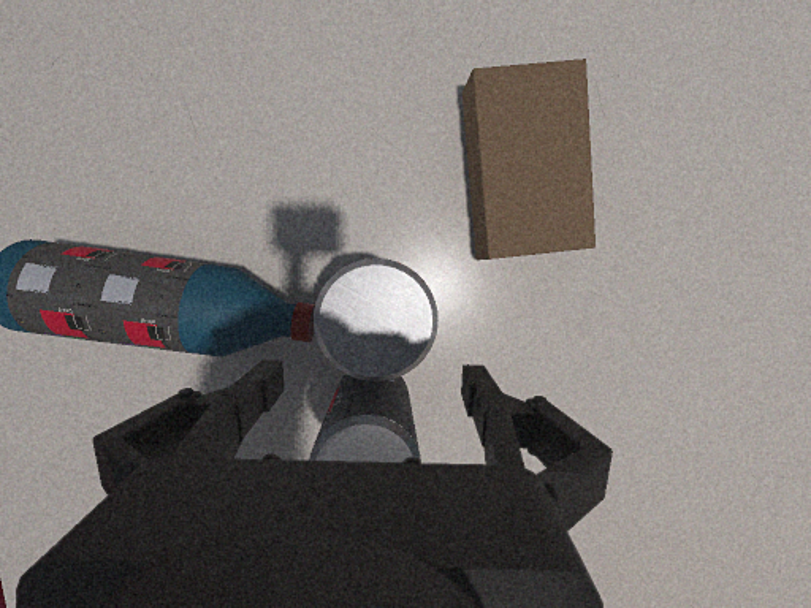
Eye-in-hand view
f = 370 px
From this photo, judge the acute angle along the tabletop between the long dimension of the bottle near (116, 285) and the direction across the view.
8°

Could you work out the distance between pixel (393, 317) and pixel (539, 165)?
0.17 m

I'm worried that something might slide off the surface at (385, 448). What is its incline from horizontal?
0°

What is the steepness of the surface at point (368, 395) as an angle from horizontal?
90°

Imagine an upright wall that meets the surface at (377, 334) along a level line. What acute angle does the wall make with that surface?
90°

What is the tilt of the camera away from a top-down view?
7°

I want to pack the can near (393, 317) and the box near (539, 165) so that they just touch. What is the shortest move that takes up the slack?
0.06 m

